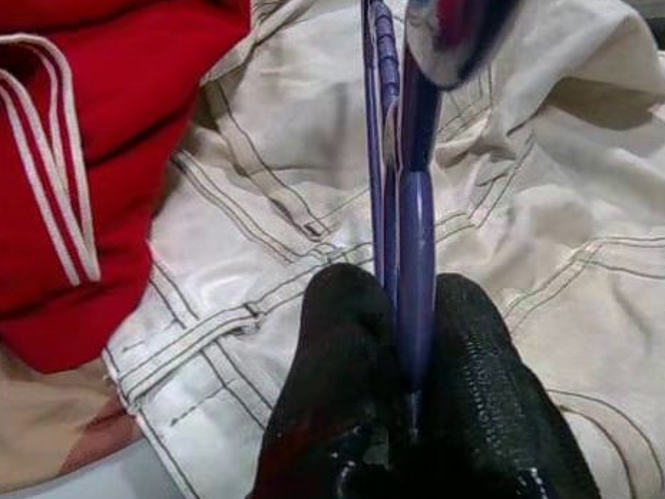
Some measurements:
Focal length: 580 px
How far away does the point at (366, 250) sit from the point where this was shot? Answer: Approximately 225 mm.
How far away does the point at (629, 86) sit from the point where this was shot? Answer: Approximately 336 mm.
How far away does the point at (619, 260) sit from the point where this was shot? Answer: Approximately 262 mm.
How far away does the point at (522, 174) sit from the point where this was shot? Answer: Approximately 302 mm.
